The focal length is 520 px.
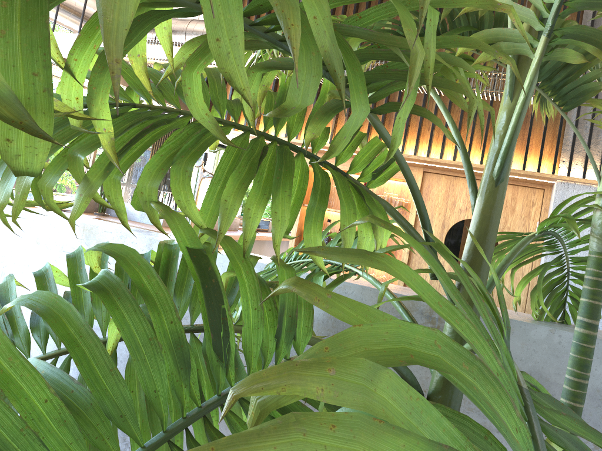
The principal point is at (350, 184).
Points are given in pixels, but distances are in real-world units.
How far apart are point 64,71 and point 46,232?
2.76 metres

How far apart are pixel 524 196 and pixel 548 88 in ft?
9.07

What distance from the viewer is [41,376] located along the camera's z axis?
641 mm

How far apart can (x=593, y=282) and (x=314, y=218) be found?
97 cm

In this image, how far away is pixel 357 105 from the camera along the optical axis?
59cm

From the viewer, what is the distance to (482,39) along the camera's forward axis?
123 centimetres

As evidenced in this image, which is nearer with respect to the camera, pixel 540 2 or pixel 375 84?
pixel 375 84

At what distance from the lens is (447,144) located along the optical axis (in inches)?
158

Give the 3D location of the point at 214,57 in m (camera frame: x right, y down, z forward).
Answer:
(-0.11, -0.10, 0.42)

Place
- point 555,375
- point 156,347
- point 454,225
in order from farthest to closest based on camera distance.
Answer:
point 454,225 > point 555,375 > point 156,347

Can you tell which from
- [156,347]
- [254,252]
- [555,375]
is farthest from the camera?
[254,252]

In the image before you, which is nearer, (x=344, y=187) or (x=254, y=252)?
(x=344, y=187)

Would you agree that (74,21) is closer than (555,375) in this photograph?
No

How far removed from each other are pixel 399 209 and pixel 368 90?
12.0ft

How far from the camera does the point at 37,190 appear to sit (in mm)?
1031

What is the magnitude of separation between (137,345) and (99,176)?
0.35 m

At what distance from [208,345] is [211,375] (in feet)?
1.06

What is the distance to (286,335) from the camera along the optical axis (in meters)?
0.90

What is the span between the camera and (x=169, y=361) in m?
0.75

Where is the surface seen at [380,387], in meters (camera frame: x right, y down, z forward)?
(0.02, 0.13, 0.33)

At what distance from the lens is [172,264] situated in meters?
1.25

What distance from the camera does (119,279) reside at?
29.2 inches

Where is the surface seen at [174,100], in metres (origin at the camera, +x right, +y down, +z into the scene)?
(-0.38, -0.18, 1.13)
